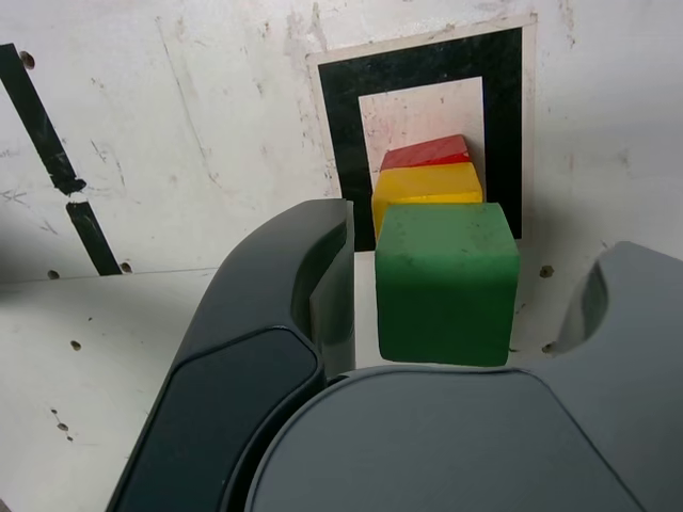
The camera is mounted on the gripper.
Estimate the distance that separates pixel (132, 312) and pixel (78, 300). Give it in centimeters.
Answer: 4.6 centimeters
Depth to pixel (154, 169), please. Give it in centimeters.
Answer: 25.2 centimeters
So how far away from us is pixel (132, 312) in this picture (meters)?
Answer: 0.311 meters
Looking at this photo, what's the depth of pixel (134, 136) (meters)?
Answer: 0.245 meters
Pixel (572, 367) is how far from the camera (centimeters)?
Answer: 6.3 centimeters
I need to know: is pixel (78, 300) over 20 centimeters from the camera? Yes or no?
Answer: yes
